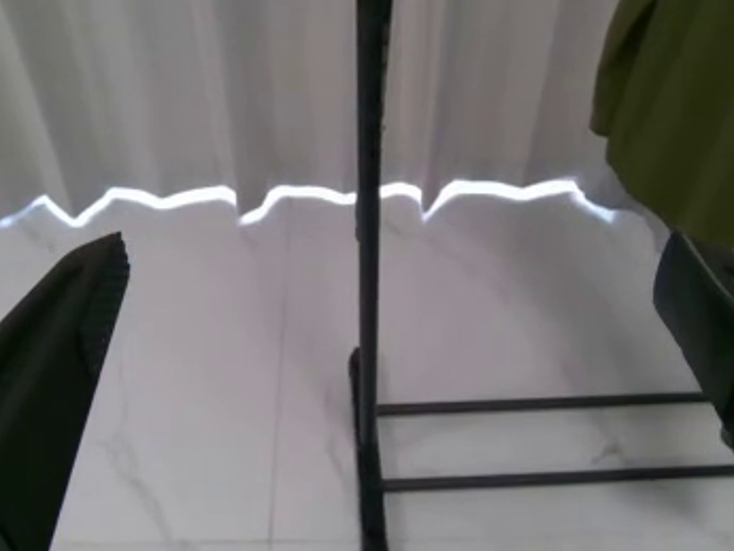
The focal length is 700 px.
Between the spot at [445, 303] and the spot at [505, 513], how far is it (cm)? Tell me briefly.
Approximately 45 cm.
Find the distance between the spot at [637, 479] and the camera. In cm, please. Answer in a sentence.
I'd say 110 cm.
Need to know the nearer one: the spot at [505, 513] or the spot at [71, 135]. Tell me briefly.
the spot at [505, 513]
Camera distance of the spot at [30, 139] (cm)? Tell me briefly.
Roughly 141 cm from the viewpoint.
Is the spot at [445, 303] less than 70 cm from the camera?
no
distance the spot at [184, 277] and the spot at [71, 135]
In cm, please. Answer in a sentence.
I'd say 39 cm.
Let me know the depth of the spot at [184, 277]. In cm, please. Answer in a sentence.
It's about 141 cm away.
